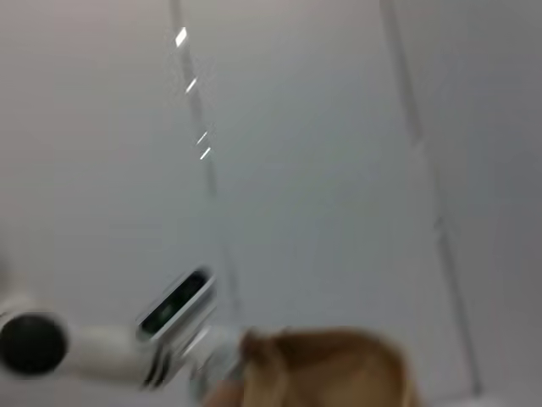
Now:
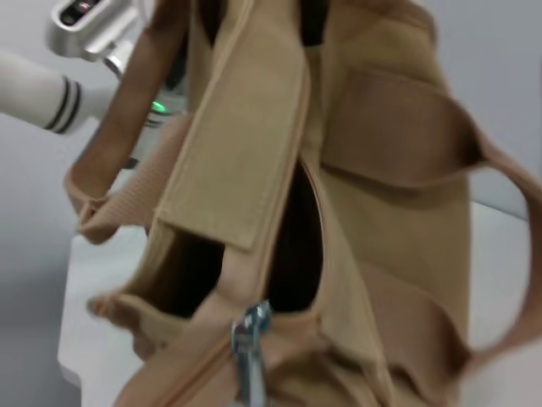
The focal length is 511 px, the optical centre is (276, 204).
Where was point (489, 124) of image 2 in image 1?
out of view
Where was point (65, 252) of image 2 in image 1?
out of view
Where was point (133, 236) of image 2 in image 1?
out of view
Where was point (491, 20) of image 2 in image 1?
out of view
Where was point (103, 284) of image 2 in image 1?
out of view
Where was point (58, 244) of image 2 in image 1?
out of view
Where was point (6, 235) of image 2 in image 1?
out of view
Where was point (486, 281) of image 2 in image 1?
out of view
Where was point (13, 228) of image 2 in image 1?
out of view
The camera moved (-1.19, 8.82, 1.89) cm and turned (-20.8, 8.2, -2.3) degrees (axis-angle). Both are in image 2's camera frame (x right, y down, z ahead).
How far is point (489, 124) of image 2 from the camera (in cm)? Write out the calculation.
Same point in image 1: out of view, so can't triangulate
Depth by eye ≈ 76.1 cm
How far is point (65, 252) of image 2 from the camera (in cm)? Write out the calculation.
Same point in image 1: out of view, so can't triangulate
Depth by eye ≈ 86.5 cm
